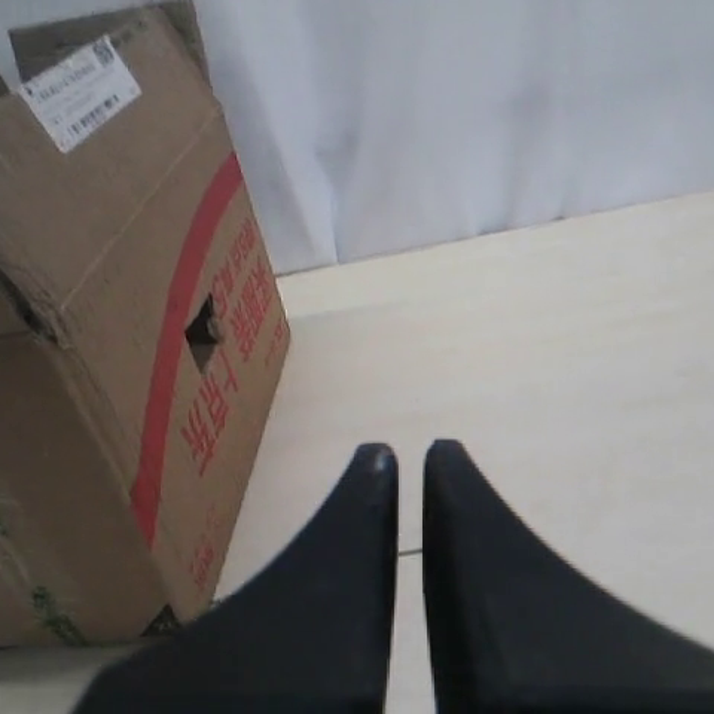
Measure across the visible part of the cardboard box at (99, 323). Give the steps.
True span ~ 29.2 cm
Edges: (99, 40), (99, 641)
Span in pixels = 641 - 40 = 601 px
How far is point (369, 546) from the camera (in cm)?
8.2
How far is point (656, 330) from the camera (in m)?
0.49
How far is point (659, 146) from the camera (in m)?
0.63
